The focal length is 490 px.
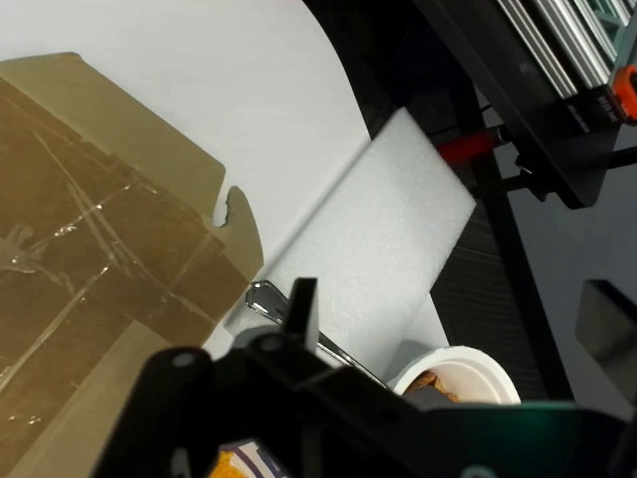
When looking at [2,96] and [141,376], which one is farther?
[2,96]

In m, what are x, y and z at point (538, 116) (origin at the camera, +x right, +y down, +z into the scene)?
(0.171, -0.095, 0.368)

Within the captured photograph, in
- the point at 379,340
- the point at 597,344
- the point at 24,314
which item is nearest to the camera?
the point at 597,344

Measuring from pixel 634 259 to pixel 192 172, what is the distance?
4.490ft

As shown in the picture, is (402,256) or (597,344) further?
(402,256)

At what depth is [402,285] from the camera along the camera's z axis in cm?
37.4

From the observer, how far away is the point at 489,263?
1547 millimetres

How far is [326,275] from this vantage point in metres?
0.34

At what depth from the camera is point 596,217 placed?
1.32m

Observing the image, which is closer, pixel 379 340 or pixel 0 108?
pixel 0 108

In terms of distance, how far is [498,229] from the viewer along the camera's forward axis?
1.59 m

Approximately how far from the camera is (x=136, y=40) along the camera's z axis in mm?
309

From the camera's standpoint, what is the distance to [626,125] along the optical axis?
432 mm

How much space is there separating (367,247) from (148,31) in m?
0.20

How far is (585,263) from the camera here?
1.38 m

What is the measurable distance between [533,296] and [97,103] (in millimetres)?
1538

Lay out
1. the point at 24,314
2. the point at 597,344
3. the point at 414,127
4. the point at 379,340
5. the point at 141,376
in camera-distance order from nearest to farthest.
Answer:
the point at 141,376 < the point at 597,344 < the point at 24,314 < the point at 379,340 < the point at 414,127

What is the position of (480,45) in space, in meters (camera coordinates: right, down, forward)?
(0.115, -0.138, 0.339)

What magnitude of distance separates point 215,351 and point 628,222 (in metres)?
1.32

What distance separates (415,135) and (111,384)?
303 millimetres

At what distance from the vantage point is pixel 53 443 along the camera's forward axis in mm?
195

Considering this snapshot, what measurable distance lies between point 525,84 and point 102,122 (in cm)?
29.5

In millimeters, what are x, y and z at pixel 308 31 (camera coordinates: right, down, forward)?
(-7, -159, 376)
